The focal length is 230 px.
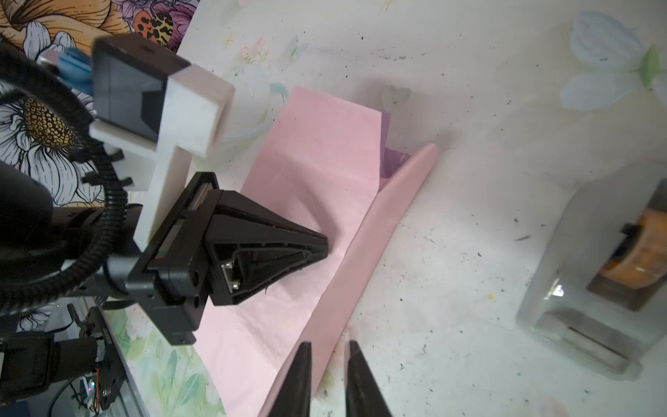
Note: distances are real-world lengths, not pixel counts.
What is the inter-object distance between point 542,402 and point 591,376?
3.5 cm

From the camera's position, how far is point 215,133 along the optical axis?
0.343ft

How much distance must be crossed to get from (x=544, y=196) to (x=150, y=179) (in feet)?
0.909

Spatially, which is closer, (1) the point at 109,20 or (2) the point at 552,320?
(2) the point at 552,320

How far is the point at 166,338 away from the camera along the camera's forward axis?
13.8 cm

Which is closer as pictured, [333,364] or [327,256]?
[327,256]

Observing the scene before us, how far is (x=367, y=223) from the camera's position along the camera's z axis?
17.2 centimetres

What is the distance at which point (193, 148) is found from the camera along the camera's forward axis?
0.343 feet

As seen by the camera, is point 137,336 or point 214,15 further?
point 214,15

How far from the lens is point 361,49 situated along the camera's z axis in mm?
302

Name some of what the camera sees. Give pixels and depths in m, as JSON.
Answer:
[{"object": "pink paper", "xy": [317, 169], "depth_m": 0.196}]

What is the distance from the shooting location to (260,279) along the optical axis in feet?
0.556

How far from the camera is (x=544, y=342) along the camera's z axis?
16.9 centimetres

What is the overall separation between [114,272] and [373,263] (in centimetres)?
19.1

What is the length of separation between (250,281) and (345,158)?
0.371ft

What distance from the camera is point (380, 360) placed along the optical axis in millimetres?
219

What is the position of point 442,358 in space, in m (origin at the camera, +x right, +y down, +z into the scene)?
(0.098, 0.109, 0.197)

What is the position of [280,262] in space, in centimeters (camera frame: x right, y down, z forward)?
(-3.5, 2.9, 17.3)
